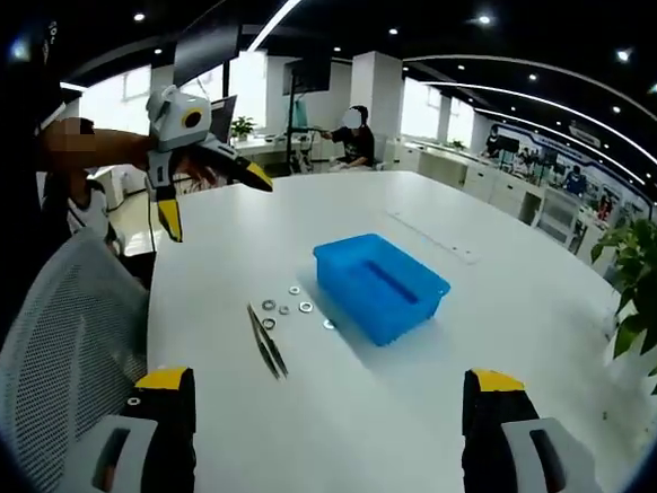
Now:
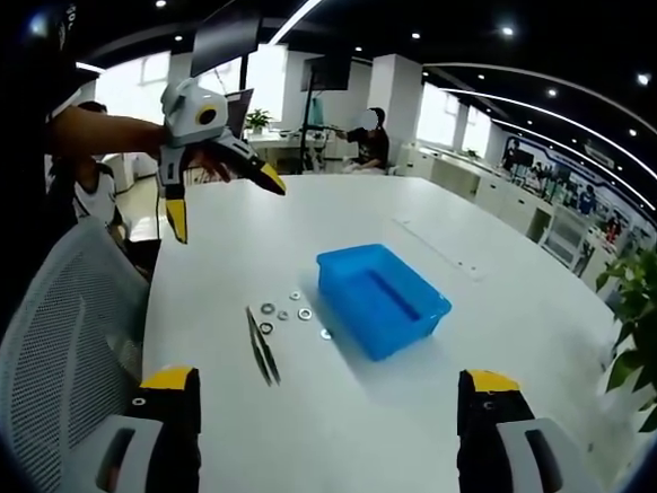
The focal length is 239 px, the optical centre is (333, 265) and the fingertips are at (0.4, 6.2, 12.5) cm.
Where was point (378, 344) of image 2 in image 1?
[381, 330]
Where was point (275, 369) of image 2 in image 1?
[282, 363]
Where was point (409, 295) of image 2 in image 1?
[407, 280]
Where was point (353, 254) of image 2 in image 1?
[349, 245]
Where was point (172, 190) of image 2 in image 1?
[163, 191]
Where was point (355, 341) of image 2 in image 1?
[358, 328]
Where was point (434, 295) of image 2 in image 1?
[432, 277]
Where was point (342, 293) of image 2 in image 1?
[341, 284]
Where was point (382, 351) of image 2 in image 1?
[385, 336]
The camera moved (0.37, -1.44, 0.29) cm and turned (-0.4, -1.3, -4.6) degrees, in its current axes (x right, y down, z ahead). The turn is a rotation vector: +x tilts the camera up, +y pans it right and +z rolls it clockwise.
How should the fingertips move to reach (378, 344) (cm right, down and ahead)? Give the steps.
Match in image 1: (381, 330)
Lens distortion: too large to triangulate
Estimated depth ≈ 25.1 cm
Right of the camera ≈ 5.0 cm
Down from the camera ≈ 8.8 cm
Offset = (right, down, depth) − fingertips = (5.0, 8.8, 25.1) − (0.4, 6.2, 12.5) = (4.6, 2.6, 12.6) cm
Between the fingers? no
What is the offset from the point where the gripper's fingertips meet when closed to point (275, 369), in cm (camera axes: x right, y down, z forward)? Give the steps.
Match in image 1: (282, 363)
Lens distortion: too large to triangulate
Estimated depth ≈ 24.1 cm
Right of the camera ≈ -6.4 cm
Down from the camera ≈ 11.5 cm
Offset = (right, down, depth) − fingertips = (-6.4, 11.5, 24.1) − (0.4, 6.2, 12.5) = (-6.8, 5.3, 11.6) cm
Between the fingers? no
